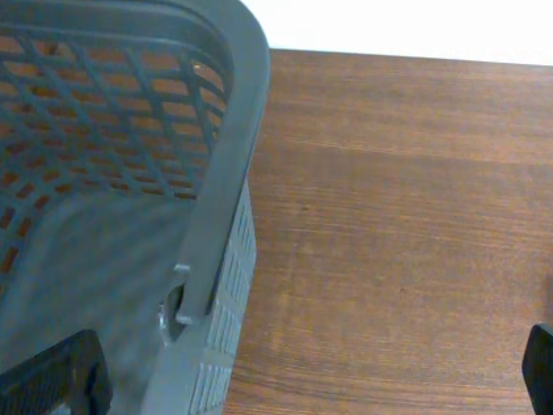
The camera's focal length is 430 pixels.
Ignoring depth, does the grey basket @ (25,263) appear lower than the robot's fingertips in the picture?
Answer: No.
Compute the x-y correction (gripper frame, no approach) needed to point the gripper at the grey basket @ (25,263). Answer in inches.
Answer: Left by 11.7 inches and down by 6.9 inches.
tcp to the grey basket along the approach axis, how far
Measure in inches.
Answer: About 11.3 inches.
